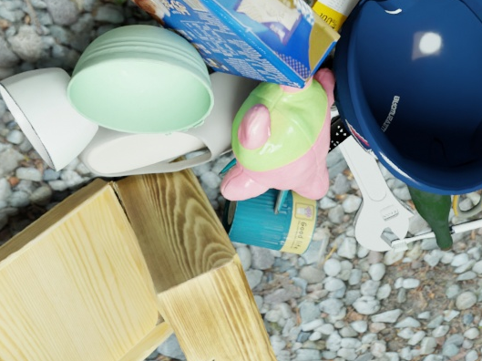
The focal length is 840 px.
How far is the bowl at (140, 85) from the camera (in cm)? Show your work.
Edges: (67, 86), (211, 86)
Physical size ≈ 15.3 cm
Apparent size = 211 - 67 = 144 px
Distance from the camera = focal length * physical size / apparent size = 840 * 15.3 / 144 = 89.2 cm
